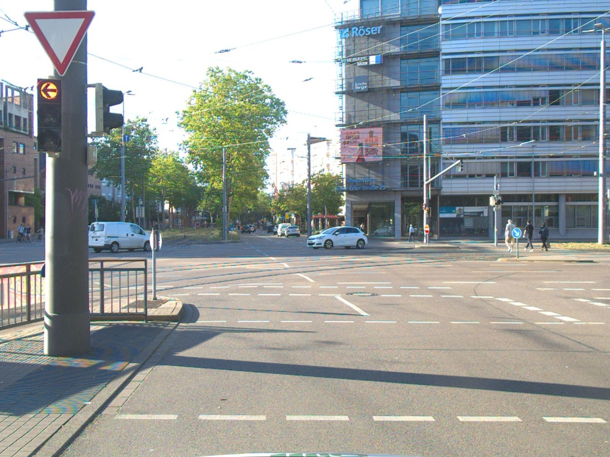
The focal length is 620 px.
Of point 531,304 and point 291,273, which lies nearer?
point 531,304

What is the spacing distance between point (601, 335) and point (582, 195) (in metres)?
56.9

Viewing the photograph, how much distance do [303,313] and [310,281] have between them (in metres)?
6.19

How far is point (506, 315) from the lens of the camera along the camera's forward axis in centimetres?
1106

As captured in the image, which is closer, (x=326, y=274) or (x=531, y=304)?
(x=531, y=304)

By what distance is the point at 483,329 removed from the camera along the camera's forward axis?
9560 mm

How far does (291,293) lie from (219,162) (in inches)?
2173

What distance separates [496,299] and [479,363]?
6.82 meters

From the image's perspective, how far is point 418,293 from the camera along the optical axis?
14506mm

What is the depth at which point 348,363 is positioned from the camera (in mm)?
6982

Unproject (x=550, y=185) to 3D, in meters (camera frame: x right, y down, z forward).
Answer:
(23.54, -3.97, 59.77)

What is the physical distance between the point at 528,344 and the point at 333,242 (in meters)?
33.2

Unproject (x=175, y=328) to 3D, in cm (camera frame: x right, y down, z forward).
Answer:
(-196, 145, 932)

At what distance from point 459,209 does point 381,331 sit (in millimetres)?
55719

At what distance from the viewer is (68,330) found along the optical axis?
7221 mm

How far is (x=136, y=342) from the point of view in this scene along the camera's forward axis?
315 inches

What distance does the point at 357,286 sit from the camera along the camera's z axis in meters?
16.0

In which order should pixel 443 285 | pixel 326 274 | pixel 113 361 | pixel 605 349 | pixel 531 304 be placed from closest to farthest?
pixel 113 361 < pixel 605 349 < pixel 531 304 < pixel 443 285 < pixel 326 274

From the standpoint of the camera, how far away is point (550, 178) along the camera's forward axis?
59.9m

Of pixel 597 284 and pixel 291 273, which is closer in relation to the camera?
pixel 597 284

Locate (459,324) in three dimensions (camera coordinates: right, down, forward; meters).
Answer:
(2.46, 1.46, 9.92)

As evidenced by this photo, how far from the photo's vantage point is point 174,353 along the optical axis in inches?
295

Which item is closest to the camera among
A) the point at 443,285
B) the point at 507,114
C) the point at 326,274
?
the point at 443,285
